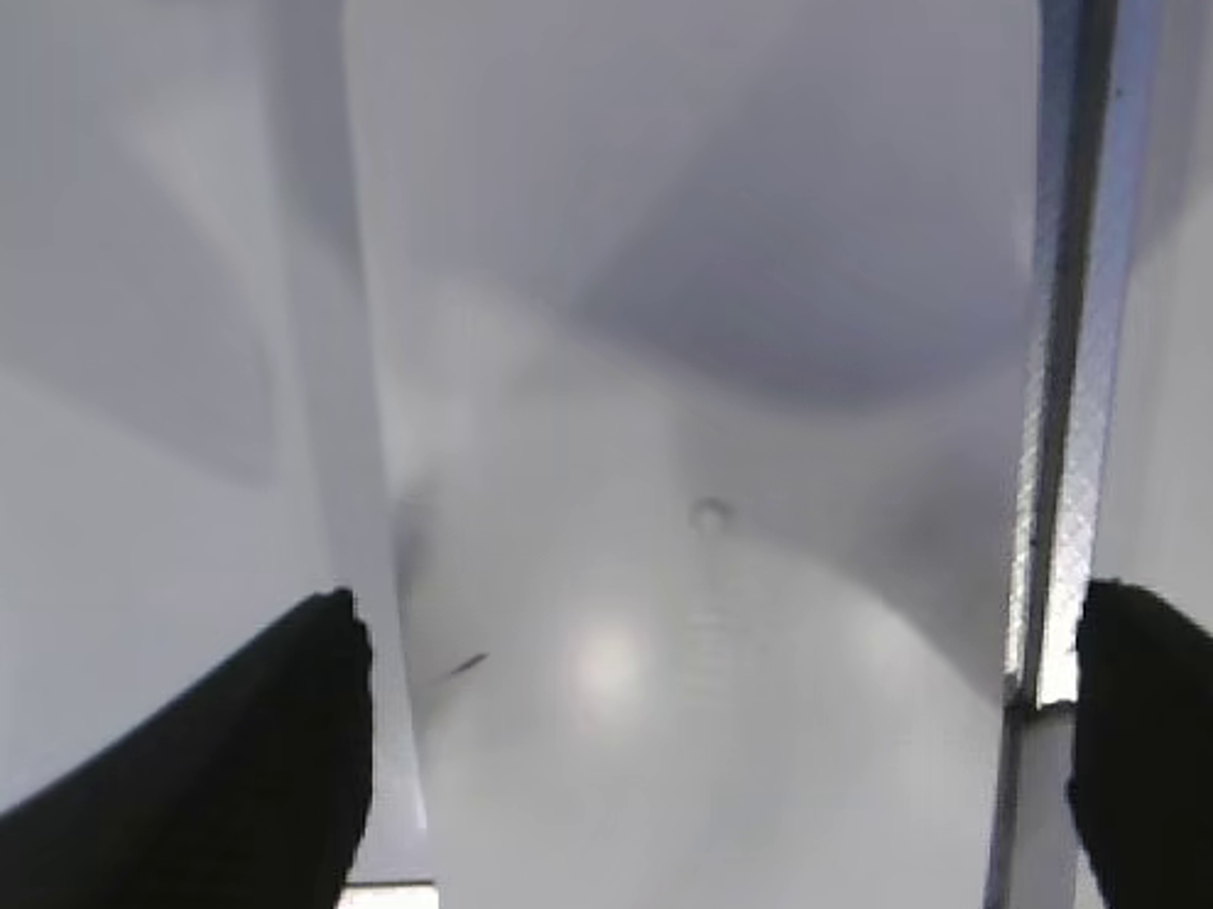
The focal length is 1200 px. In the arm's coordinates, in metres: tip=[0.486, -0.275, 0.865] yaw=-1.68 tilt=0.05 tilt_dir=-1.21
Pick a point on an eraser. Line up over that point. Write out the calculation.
Eraser: at (692, 434)
Where the gripper would land: (716, 637)
Gap right in the image ≈ -0.002 m
Gap up in the image ≈ 0.022 m
Image right, in the arm's axes = (cos(yaw), sin(yaw)) = (cos(-1.68), sin(-1.68)) = (-0.109, -0.994)
Image up, in the arm's axes = (-sin(yaw), cos(yaw)) = (0.994, -0.109)
Move = gap right × image right + gap up × image up = -0.002 × (-0.109, -0.994) + 0.022 × (0.994, -0.109) = (0.022, 0.000) m
Target = tip + move = (0.486, -0.275) + (0.022, 0.000) = (0.508, -0.275) m
Length of the move = √(0.022² + 0.000²) = 0.022 m
Lined up already (within 0.02 m)? 0.022 ≥ 0.02, so no
